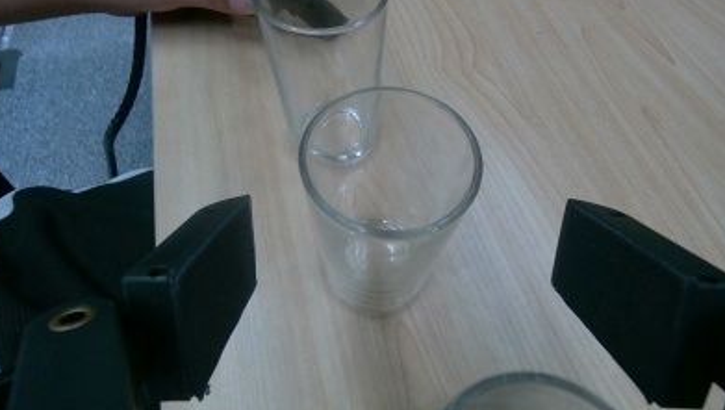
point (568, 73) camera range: 314 mm.
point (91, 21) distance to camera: 1247 mm.
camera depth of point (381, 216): 249 mm.
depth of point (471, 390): 104 mm.
